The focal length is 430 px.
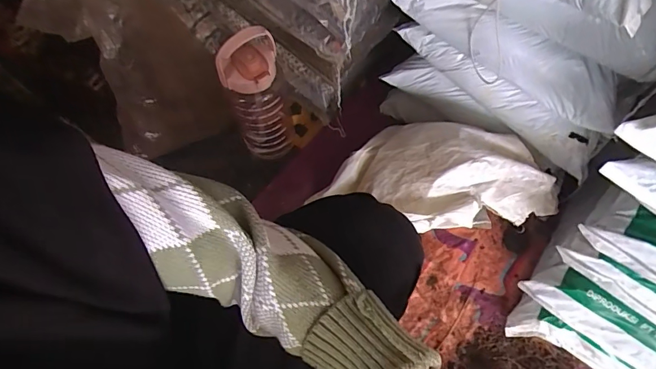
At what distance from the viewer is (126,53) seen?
710 mm

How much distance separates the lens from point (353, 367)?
32.8 centimetres

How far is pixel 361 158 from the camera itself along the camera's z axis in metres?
0.788

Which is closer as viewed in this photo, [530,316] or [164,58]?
[530,316]

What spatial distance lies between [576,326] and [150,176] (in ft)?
2.296

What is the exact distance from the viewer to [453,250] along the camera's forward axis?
33.29 inches

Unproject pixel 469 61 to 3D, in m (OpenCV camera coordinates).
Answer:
(0.236, -0.206, 0.718)

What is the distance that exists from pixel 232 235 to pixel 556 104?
0.557 m

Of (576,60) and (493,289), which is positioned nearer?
(576,60)

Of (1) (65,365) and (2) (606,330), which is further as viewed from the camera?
(2) (606,330)

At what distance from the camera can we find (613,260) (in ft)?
1.946

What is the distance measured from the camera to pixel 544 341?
0.754 metres

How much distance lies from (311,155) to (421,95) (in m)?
0.277

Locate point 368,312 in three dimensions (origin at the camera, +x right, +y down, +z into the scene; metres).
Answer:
(0.032, 0.101, 0.339)

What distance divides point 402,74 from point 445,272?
0.394 meters

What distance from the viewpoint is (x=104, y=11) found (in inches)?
25.76

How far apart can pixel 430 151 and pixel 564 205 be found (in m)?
0.272

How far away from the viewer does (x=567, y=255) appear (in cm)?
64.3

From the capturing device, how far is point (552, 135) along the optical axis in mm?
703

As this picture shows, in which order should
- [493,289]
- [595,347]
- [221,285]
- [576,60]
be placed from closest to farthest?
[221,285]
[576,60]
[595,347]
[493,289]

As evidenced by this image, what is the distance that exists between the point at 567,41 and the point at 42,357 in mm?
688

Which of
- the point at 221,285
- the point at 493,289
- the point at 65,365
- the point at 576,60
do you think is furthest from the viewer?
the point at 493,289

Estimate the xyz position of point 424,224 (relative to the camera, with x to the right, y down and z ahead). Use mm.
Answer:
(165, 68, 731)
